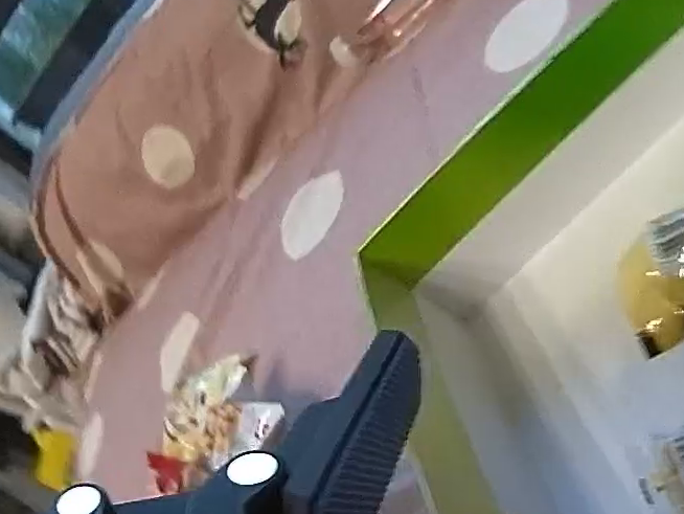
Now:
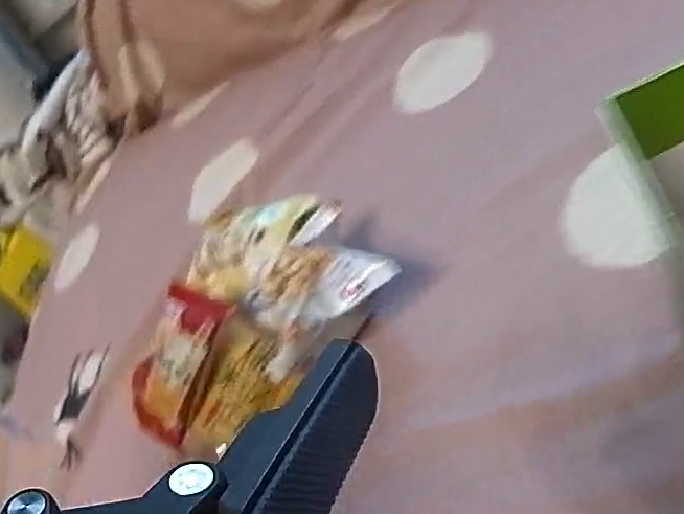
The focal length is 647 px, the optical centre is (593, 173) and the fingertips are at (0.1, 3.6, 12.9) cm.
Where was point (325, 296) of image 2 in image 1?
[242, 443]
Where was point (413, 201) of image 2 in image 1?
[307, 340]
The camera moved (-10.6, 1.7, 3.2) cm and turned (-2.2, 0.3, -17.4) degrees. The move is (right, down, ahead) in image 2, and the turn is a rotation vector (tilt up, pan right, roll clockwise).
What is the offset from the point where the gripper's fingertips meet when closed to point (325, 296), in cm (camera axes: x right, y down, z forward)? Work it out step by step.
Match in image 1: (242, 443)
Lens distortion: too large to triangulate
Depth by eye ≈ 26.0 cm
Right of the camera ≈ -11.7 cm
Down from the camera ≈ 5.4 cm
From the fingertips = (right, down, depth) - fingertips = (-11.7, 5.4, 26.0) - (0.1, 3.6, 12.9) = (-11.8, 1.8, 13.1) cm
Between the fingers? no
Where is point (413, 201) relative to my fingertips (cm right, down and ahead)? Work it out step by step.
Match in image 1: (307, 340)
Lens distortion: too large to triangulate
Depth by eye ≈ 33.2 cm
Right of the camera ≈ -9.5 cm
Down from the camera ≈ 1.5 cm
From the fingertips = (right, down, depth) - fingertips = (-9.5, 1.5, 33.2) - (0.1, 3.6, 12.9) = (-9.6, -2.1, 20.3) cm
Between the fingers? no
